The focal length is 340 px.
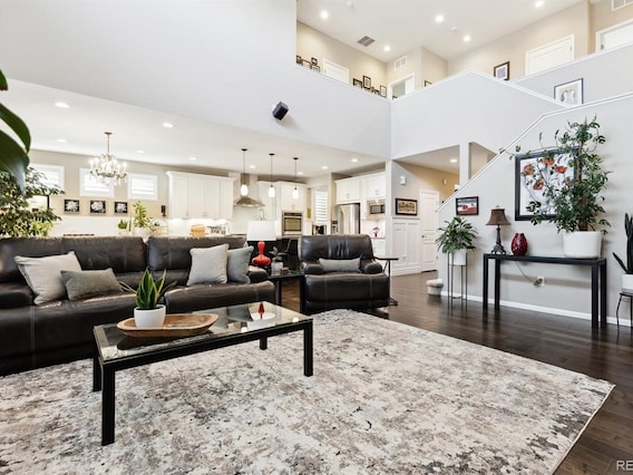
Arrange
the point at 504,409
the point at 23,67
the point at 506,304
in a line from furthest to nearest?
the point at 506,304 → the point at 23,67 → the point at 504,409

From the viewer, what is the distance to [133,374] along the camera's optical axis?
8.10 feet

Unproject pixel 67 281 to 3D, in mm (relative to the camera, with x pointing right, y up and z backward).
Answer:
(-2101, -373, -2977)

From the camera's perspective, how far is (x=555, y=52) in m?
7.07

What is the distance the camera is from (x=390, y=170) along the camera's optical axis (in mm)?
7352

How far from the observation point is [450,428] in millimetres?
1753

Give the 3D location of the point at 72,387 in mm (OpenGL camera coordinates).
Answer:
(-1592, -984, -2305)

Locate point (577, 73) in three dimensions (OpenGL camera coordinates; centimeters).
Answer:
(432, 272, -540)

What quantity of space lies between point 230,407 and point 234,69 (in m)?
4.84

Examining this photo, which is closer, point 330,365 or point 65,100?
point 330,365

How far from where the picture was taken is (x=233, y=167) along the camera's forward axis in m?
8.84

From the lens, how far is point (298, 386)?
2.24 m

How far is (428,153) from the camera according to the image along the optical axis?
6.74 metres

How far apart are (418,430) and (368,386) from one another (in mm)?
521

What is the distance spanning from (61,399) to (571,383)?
10.8 ft

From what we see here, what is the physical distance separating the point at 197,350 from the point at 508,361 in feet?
7.52

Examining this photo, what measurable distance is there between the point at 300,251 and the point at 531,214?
3112 millimetres

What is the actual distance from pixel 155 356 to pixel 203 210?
724 centimetres

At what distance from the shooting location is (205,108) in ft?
16.4

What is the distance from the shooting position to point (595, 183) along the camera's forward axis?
357 cm

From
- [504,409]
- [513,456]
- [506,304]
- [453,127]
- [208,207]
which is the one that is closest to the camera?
[513,456]

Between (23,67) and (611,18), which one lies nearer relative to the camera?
(23,67)
